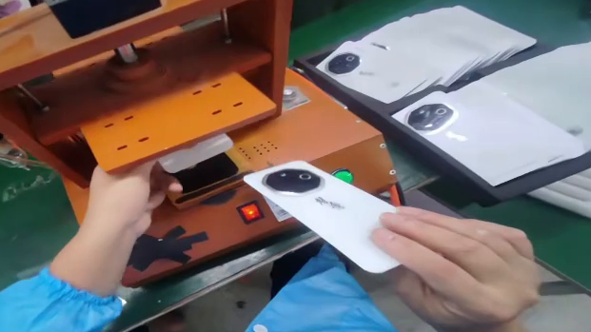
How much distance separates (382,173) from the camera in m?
0.423

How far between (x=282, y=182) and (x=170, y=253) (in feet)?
0.545

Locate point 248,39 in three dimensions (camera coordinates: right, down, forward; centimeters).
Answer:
(-5.2, -16.9, 34.0)

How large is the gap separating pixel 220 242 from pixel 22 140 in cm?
24.7

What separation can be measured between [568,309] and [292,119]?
116.1 centimetres

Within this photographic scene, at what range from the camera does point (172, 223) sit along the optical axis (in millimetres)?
311

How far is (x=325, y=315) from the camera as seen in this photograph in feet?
1.568

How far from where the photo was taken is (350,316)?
1.639ft

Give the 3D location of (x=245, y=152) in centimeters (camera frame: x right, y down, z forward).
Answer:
(-6.1, -2.2, 37.6)

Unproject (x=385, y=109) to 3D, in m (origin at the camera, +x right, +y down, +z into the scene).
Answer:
(0.119, -0.105, 0.540)

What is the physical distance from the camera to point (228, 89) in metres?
0.287

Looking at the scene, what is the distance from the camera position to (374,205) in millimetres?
288

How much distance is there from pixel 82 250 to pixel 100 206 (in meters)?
0.051

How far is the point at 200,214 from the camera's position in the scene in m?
0.324

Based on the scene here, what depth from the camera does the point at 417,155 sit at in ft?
1.698

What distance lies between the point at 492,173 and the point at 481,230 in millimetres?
255

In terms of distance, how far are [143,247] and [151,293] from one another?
4.00 inches

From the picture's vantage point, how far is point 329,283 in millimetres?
550
